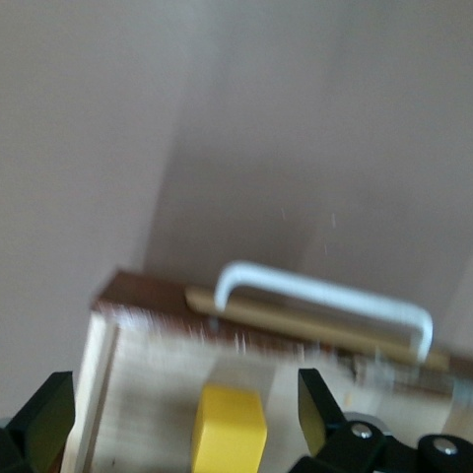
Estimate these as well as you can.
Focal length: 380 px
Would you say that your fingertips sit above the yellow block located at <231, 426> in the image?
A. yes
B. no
A.

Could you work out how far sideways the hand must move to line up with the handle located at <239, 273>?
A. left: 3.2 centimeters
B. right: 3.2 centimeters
B.

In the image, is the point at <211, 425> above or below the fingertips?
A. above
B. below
B.

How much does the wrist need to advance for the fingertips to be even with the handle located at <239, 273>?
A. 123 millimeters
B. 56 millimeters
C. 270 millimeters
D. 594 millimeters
A.

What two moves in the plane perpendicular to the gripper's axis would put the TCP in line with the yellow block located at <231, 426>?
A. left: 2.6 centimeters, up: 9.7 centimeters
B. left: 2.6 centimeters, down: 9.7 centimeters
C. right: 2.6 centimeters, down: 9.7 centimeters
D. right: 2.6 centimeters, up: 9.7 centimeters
C.

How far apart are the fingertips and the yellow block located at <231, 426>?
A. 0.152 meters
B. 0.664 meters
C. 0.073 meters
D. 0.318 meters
A.

